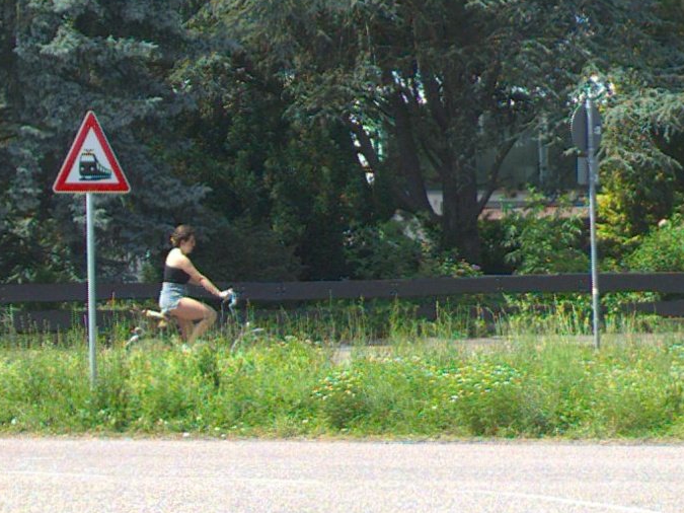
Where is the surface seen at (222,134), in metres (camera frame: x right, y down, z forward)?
(-1.94, -1.96, 56.28)

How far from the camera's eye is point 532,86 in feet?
206

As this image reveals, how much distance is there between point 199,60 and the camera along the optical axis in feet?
185

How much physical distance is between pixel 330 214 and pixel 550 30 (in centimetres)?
476

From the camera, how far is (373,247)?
56039mm

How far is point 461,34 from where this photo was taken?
5977cm

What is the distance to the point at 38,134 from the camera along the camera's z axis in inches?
2034

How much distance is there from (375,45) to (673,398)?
85.1 feet

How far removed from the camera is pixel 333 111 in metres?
55.9

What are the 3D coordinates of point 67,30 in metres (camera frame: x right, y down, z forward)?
(-3.86, -3.14, 48.91)

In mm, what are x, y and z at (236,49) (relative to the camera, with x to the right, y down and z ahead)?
(-1549, -3027, 51030)

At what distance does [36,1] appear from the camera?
49.9m

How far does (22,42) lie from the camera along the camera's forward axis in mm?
49890

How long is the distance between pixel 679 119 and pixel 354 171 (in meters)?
5.28

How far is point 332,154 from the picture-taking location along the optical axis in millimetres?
55325
